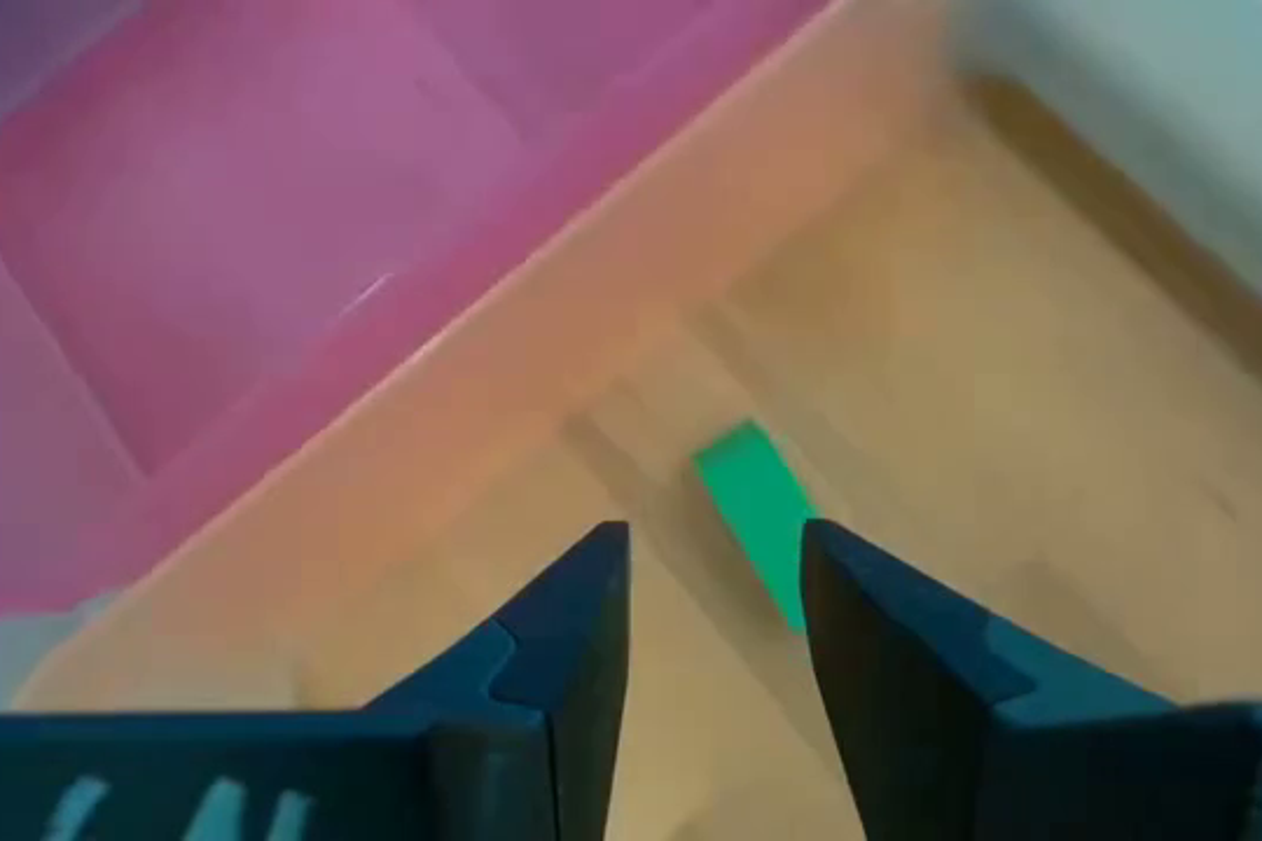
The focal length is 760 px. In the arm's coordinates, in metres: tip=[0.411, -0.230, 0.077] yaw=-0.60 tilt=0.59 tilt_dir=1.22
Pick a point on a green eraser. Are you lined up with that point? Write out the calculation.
Green eraser: pixel (753, 515)
Going straight down, the gripper lands at: (746, 565)
Error right in the image ≈ 0.003 m
Error up in the image ≈ 0.012 m
Image right, in the arm's axes = (cos(yaw), sin(yaw)) = (cos(-0.60), sin(-0.60)) = (0.825, -0.565)
Image up, in the arm's axes = (-sin(yaw), cos(yaw)) = (0.565, 0.825)
Move = error right * image right + error up * image up = 0.003 * (0.825, -0.565) + 0.012 * (0.565, 0.825) = (0.009, 0.008) m
Goal = tip + move = (0.411, -0.230) + (0.009, 0.008) = (0.420, -0.222) m
Distance to move = sqrt(0.009^2 + 0.008^2) = 0.012 m
Lined up (within 0.02 m)? 0.012 < 0.02, so yes
